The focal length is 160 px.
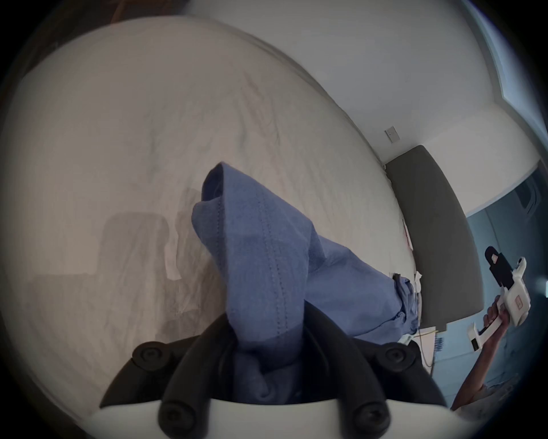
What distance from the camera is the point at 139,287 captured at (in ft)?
0.243

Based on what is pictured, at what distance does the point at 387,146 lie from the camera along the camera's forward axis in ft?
3.957

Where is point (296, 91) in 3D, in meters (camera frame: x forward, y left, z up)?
(0.432, -0.076, 0.434)

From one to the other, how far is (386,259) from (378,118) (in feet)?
4.218

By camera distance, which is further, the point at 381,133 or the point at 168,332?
the point at 381,133

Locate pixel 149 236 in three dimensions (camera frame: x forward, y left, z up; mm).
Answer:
(89, 86, -11)

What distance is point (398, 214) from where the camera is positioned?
87.4 cm

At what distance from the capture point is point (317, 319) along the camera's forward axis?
0.069 meters

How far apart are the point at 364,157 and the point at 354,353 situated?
2.849 ft

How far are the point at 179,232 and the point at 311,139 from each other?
12.24 inches

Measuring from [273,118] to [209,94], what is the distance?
116 millimetres

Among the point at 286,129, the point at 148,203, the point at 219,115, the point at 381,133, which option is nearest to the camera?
the point at 148,203

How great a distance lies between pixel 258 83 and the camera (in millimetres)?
277

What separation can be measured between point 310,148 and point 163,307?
32.0 centimetres

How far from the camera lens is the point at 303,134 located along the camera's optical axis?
0.297 meters

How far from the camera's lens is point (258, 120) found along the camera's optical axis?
214 millimetres

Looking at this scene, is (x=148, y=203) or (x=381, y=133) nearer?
(x=148, y=203)

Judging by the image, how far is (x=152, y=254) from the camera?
8.7cm

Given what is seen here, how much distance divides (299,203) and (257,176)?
0.065m

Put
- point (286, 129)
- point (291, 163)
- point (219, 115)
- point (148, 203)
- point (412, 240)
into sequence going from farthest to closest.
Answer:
point (412, 240)
point (286, 129)
point (291, 163)
point (219, 115)
point (148, 203)

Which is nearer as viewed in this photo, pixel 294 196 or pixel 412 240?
pixel 294 196

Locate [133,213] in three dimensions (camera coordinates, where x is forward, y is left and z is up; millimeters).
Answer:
(85, 99, 5)

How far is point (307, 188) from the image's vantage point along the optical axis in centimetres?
22.7
